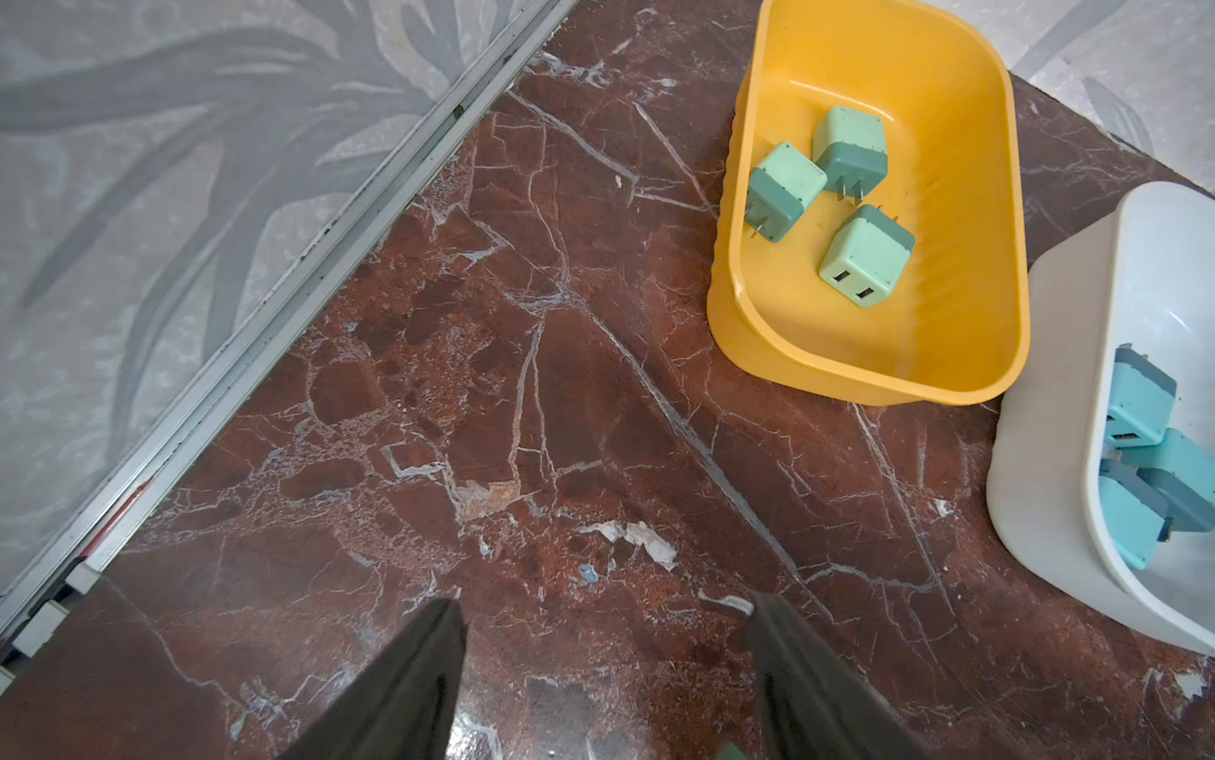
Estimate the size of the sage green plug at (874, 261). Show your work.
Actual span ≈ 4.5 cm
Edge pixels: (835, 234), (898, 278)
Span in the image = √((898 - 835)² + (278 - 234)²) = 77 px
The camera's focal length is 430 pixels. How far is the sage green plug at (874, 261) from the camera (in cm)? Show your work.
Depth = focal length × actual span / span in the image = 430 × 4.5 / 77 = 25.1 cm
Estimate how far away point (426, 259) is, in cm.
25.5
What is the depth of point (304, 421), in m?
0.225
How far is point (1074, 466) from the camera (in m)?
0.210
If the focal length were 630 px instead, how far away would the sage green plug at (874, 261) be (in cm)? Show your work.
Depth = focal length × actual span / span in the image = 630 × 4.5 / 77 = 36.8 cm
